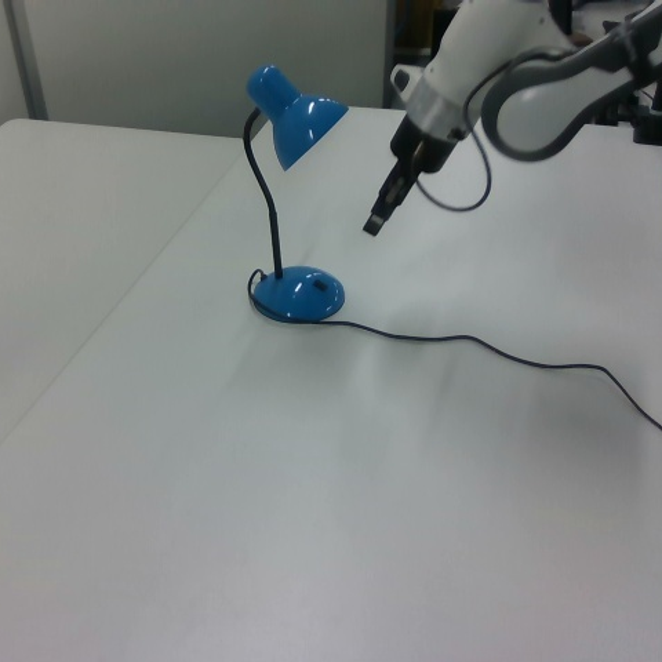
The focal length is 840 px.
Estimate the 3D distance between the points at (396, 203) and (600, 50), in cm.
30.5
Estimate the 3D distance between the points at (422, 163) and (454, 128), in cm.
6.1
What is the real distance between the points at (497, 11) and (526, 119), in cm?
13.5
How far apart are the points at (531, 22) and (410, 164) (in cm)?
21.4
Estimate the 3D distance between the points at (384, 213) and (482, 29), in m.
0.268
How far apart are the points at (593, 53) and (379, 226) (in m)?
0.382
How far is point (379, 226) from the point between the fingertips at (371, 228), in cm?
1.7
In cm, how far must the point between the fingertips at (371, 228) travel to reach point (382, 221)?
2.5
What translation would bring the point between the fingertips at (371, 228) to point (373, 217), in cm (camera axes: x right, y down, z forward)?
-0.3, -1.2, -2.7
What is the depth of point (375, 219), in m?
1.149
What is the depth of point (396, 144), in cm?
106.4
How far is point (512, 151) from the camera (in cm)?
91.2
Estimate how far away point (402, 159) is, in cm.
106.1
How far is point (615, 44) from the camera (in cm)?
82.8
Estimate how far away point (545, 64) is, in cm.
88.6
